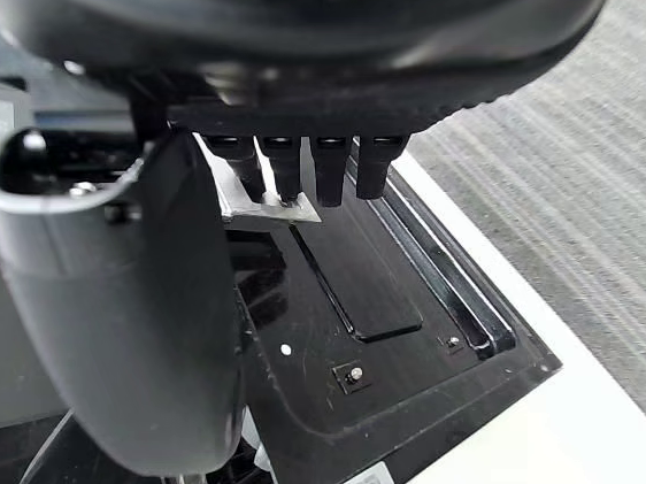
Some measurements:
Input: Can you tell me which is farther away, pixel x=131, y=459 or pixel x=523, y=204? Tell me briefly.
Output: Probably pixel x=523, y=204.
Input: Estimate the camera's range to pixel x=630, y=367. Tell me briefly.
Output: The depth is 0.493 m.
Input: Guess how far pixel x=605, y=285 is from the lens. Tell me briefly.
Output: It's roughly 0.522 m from the lens.
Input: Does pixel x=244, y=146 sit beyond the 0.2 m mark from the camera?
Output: No
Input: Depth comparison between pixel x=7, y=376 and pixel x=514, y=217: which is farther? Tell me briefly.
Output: Pixel x=514, y=217.
